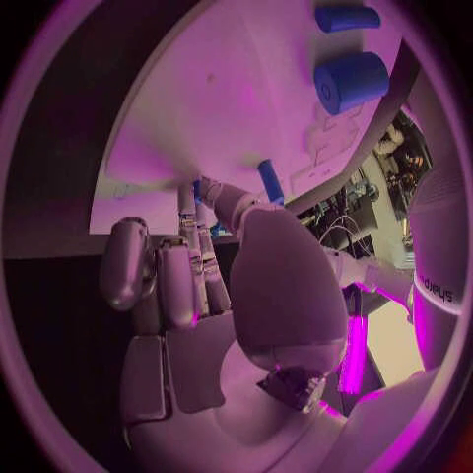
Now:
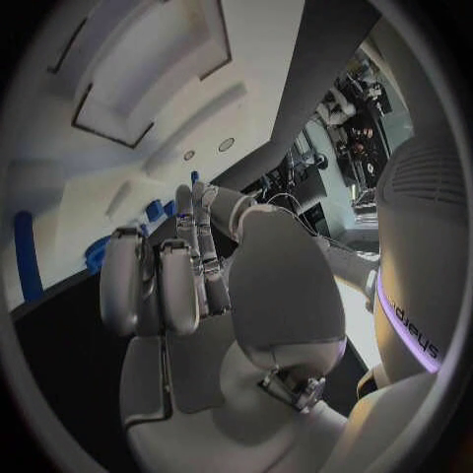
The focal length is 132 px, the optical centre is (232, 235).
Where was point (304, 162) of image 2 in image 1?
[356, 191]
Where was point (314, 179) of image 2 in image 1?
[367, 210]
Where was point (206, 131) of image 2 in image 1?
[323, 166]
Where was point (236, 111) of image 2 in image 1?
[335, 158]
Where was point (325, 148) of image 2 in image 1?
[377, 178]
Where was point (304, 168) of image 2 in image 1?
[357, 198]
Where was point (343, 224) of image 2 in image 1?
[392, 261]
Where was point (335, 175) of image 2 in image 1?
[386, 208]
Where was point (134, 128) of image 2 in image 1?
[319, 160]
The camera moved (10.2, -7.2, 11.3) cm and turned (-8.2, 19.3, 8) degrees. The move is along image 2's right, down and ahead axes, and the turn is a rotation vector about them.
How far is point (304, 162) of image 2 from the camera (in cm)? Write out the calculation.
Match in image 1: (356, 191)
Lens distortion: too large to triangulate
Depth by eye ≈ 129.6 cm
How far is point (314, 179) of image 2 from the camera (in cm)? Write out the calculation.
Match in image 1: (367, 210)
Lens distortion: too large to triangulate
Depth by eye ≈ 125.7 cm
